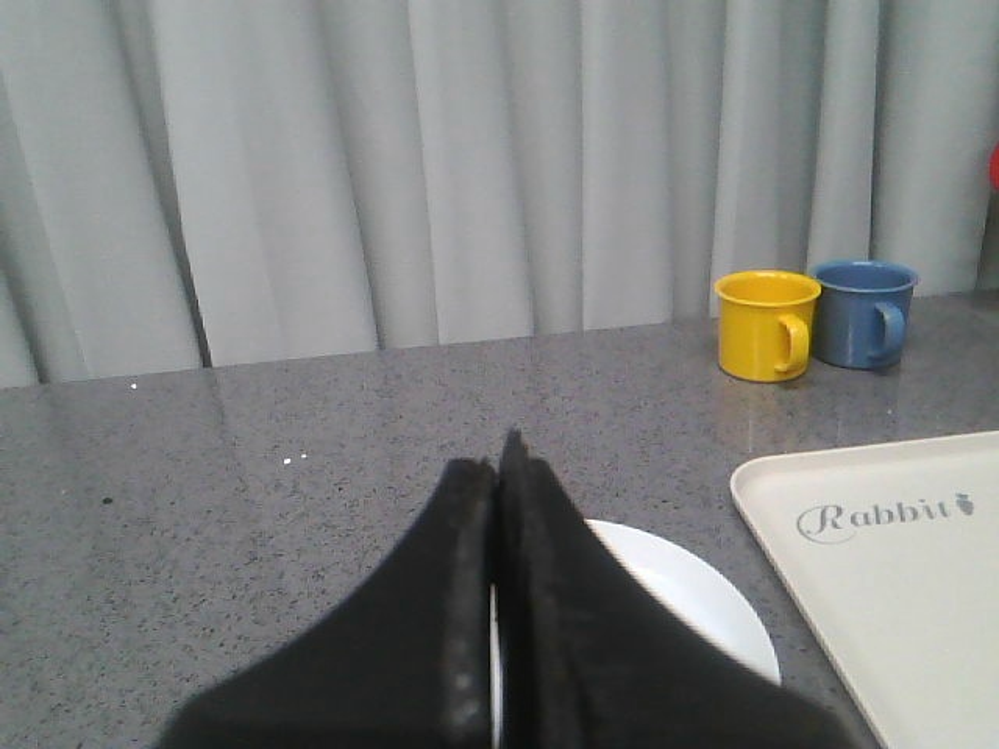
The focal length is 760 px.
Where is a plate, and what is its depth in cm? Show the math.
Location: (687, 599)
Opposite edges: (608, 521), (776, 656)
Span in pixels = √((776 - 608)² + (656 - 521)²) = 216 px
Real span ≈ 10.9 cm
Distance = focal length × real span / span in pixels = 760 × 10.9 / 216 = 38.4 cm
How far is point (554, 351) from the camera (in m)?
0.690
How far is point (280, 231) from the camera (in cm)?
66.2
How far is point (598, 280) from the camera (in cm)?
71.1
